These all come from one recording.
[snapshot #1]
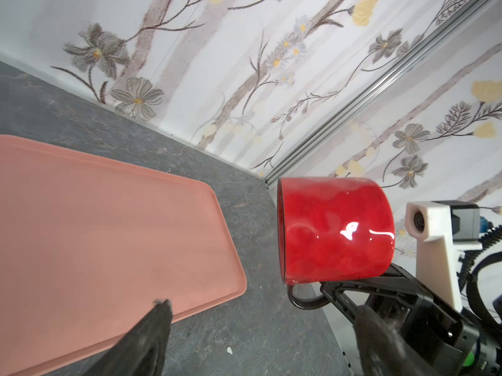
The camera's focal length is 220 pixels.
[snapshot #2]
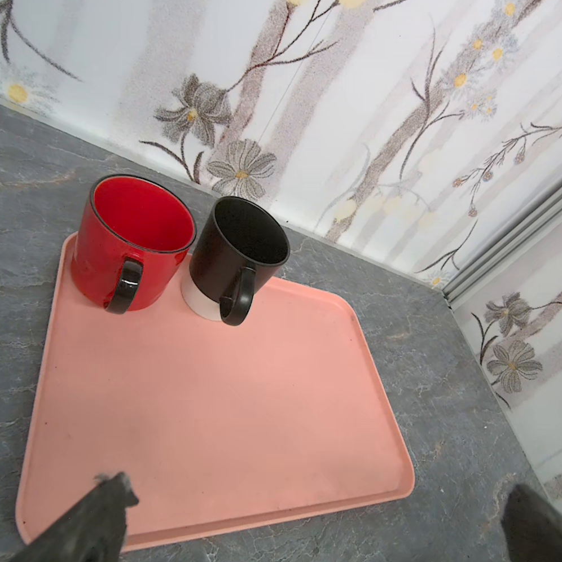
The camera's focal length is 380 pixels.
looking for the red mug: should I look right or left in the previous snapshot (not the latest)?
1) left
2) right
2) right
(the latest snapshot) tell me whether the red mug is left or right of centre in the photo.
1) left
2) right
1) left
